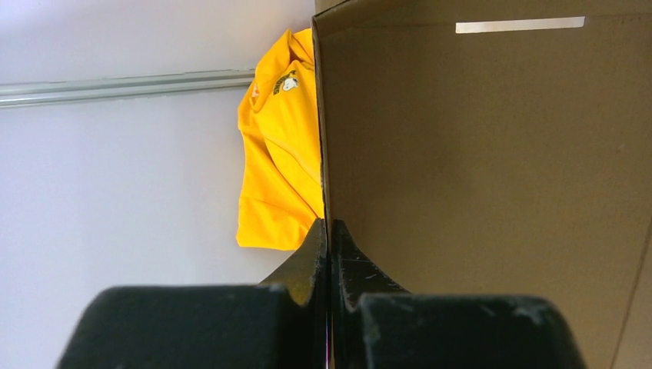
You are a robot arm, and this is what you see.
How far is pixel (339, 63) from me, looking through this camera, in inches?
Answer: About 5.9 in
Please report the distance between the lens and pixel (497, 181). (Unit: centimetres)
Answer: About 18.2 cm
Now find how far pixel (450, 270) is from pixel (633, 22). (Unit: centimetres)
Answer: About 16.1 cm
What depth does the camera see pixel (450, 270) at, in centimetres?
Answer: About 19.0 cm
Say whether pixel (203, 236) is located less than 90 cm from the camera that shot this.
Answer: Yes
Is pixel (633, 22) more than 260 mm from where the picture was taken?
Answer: No
